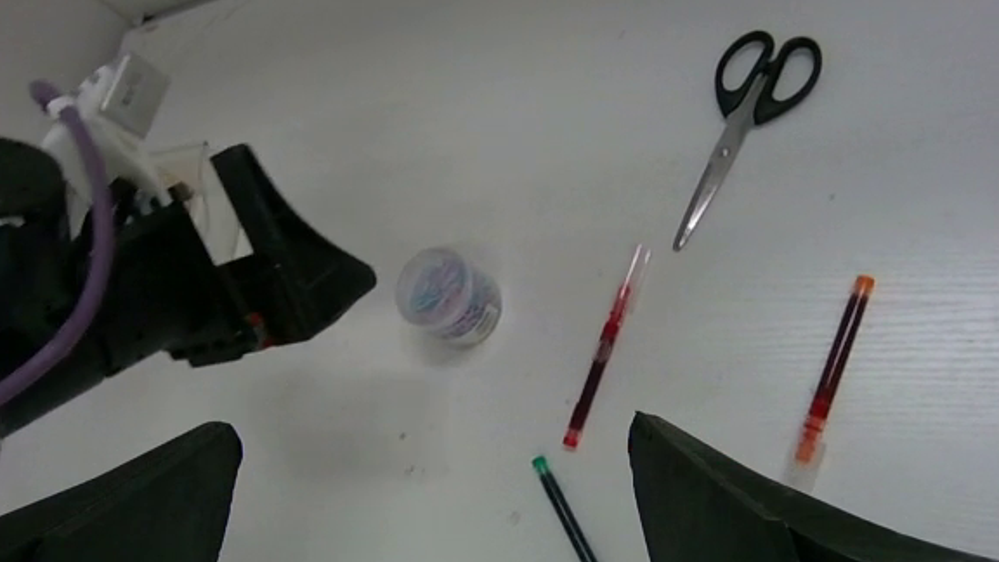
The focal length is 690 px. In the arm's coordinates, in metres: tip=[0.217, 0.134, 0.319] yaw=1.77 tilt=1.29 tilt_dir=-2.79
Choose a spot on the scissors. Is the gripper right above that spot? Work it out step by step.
Scissors: pixel (748, 106)
Where the gripper would land: (696, 542)
Offset right in the image ≈ 0.073 m
Offset up in the image ≈ 0.272 m
Image right, in the arm's axes = (cos(yaw), sin(yaw)) = (cos(1.77), sin(1.77)) = (-0.198, 0.980)
Image up, in the arm's axes = (-sin(yaw), cos(yaw)) = (-0.980, -0.198)
Move = offset right × image right + offset up × image up = 0.073 × (-0.198, 0.980) + 0.272 × (-0.980, -0.198) = (-0.281, 0.018) m
Goal = tip + move = (0.217, 0.134) + (-0.281, 0.018) = (-0.064, 0.152) m
Distance to move = √((-0.281)² + 0.018²) = 0.282 m
Lined up (within 0.02 m)? 0.282 ≥ 0.02, so no
